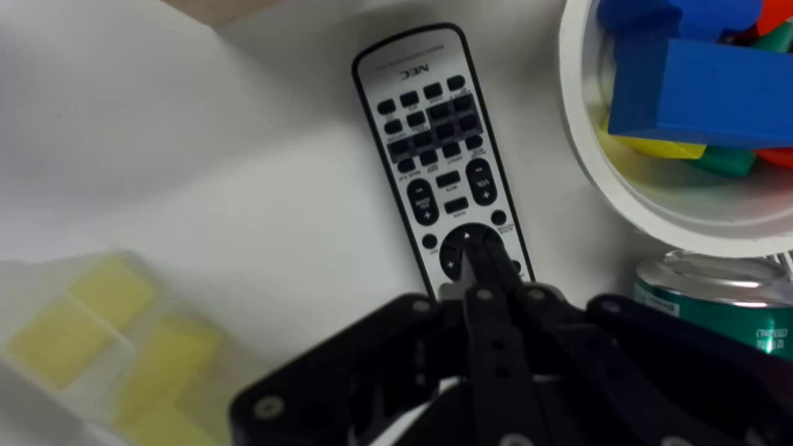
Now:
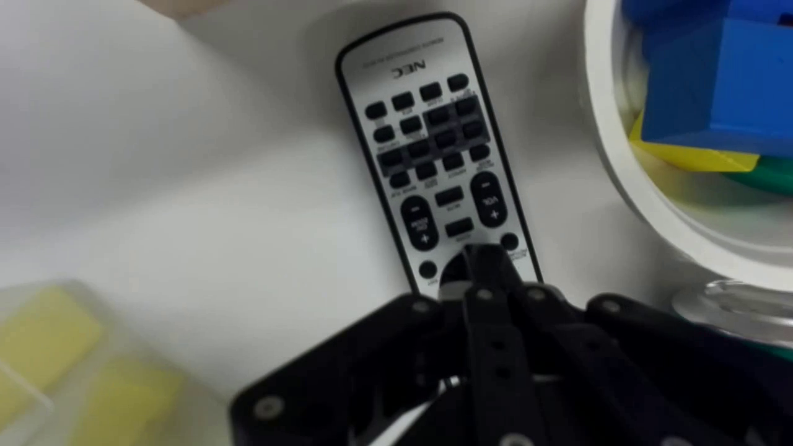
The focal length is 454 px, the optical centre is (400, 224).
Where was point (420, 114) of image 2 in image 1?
[423, 109]
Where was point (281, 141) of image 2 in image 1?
[304, 132]
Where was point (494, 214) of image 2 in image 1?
[486, 194]
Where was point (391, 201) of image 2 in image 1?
[399, 183]
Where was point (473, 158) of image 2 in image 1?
[468, 147]
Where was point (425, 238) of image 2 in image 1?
[427, 214]
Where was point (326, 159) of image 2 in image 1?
[343, 148]
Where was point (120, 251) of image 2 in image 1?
[168, 227]
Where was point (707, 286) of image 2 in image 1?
[666, 255]
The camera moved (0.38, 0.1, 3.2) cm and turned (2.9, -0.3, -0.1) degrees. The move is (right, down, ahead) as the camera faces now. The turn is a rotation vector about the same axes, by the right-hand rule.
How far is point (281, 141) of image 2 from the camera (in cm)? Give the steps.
In image 1: (304, 132)
Lens distortion: small
Corrected for the turn = (304, 132) rotated by (-2.9, 0.3, 0.1) degrees = (307, 156)
Parallax in x = 307 − 281 = 26 px
Pixels from centre = 307 − 400 = -93 px
Depth = (focal length × move right − pixels from centre × move ahead) / parallax = (454 × 0.38 − (-93) × 3.2) / 26 = (172.52 − (-297.6)) / 26 = 470.12 / 26 = 18.1 cm
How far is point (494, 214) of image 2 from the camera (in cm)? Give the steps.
In image 1: (486, 194)
Lens distortion: small
Corrected for the turn = (486, 194) rotated by (-2.9, 0.3, 0.1) degrees = (488, 217)
Parallax in x = 488 − 494 = -6 px, too small to triangulate
Depth by eye ≈ 17.1 cm
